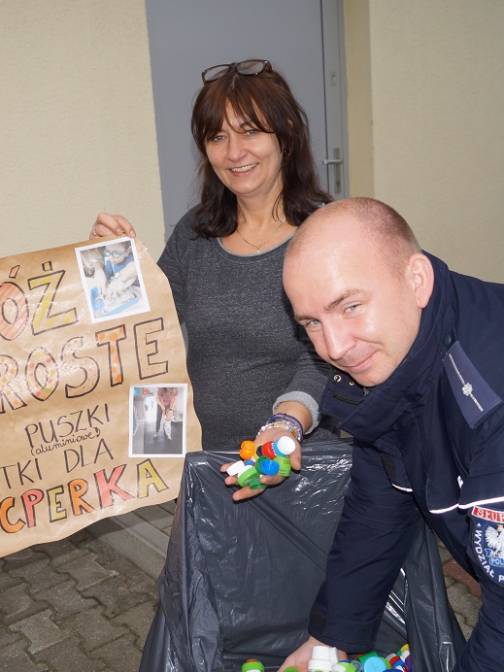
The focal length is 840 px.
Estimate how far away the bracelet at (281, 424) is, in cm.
131.0
